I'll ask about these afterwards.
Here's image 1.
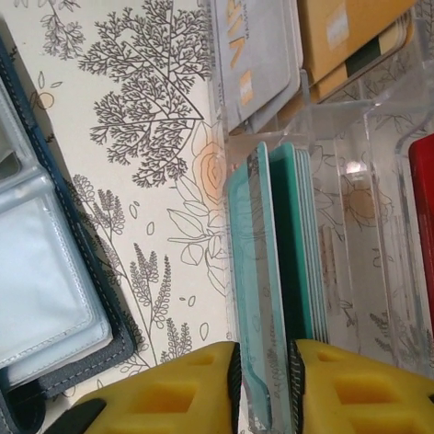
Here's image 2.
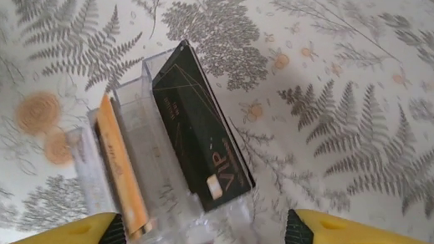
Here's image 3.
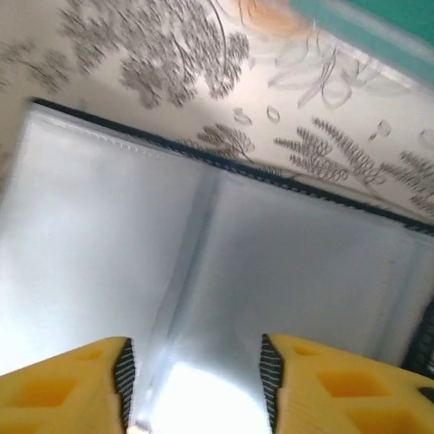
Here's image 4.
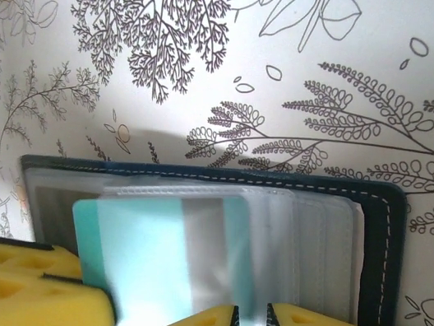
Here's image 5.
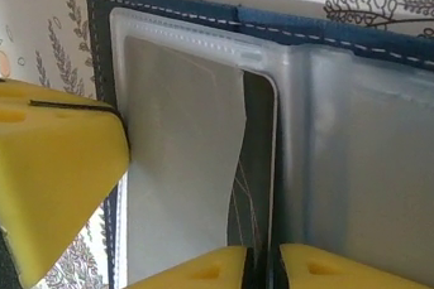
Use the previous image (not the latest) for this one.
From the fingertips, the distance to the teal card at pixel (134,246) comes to 4 centimeters.
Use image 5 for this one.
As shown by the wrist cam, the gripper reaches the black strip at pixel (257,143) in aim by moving up.
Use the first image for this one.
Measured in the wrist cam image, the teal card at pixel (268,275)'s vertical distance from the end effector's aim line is 2 centimeters up.
